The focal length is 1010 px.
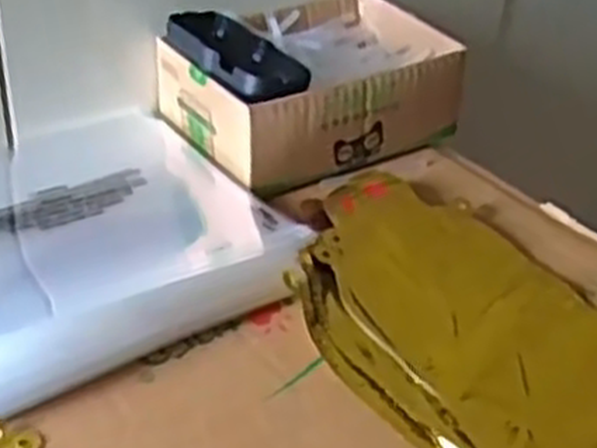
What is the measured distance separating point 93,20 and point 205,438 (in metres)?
0.415

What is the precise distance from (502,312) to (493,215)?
0.349ft

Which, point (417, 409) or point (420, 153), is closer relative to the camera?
point (417, 409)

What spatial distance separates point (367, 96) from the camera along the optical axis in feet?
2.224

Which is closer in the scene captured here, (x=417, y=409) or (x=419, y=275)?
(x=417, y=409)

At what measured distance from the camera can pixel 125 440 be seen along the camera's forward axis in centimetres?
50.0

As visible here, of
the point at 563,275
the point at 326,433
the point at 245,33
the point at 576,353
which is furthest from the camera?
the point at 245,33

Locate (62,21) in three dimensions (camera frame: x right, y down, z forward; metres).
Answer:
(-0.186, -0.160, 0.790)

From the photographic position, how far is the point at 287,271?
0.572 meters

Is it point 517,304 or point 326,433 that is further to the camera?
point 517,304

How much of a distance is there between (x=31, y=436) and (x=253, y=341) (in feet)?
0.423

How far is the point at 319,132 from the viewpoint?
668 mm

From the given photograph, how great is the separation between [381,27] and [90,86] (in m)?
0.236

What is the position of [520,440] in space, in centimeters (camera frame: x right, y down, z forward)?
(11.0, 10.8, 50.4)

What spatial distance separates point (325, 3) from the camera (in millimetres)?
792

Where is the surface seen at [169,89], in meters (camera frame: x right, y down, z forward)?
(-0.093, -0.097, 0.719)

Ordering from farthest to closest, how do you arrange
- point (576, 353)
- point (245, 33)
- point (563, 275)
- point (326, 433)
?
point (245, 33)
point (563, 275)
point (576, 353)
point (326, 433)

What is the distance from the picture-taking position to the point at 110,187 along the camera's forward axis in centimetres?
64.6

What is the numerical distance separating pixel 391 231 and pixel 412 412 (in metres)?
0.139

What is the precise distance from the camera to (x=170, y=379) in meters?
0.538

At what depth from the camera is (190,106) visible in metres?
0.695

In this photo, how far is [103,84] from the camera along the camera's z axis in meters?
0.806

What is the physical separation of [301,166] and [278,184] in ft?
0.064
